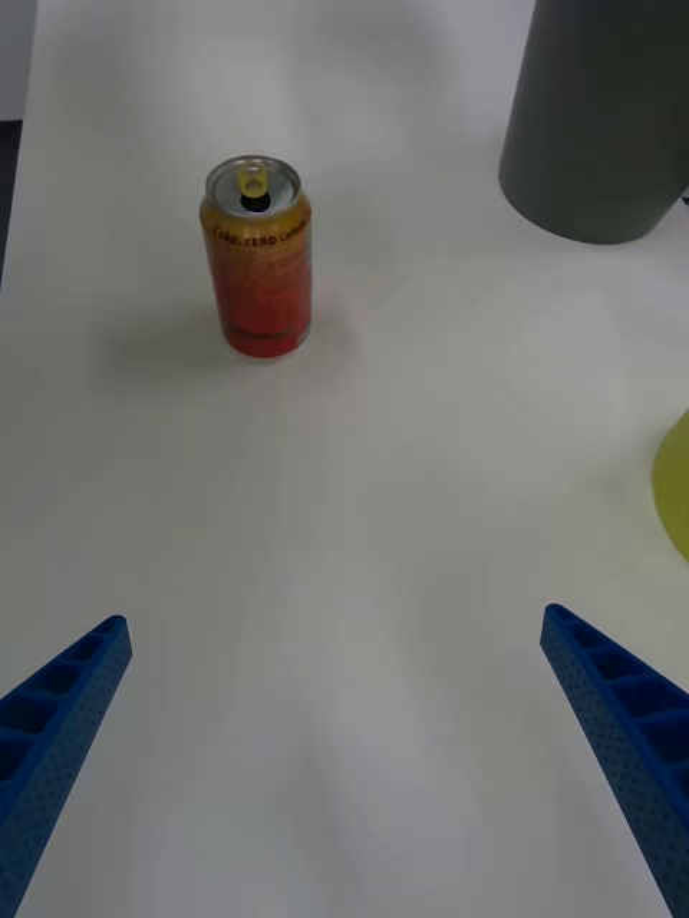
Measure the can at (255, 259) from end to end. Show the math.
True size ~ 12.6 cm
Endpoints: (255, 155), (255, 356)
Size in pixels = 356 - 155 = 201 px
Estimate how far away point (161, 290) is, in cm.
42.7
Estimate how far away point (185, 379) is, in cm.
39.1
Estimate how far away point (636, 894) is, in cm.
27.2
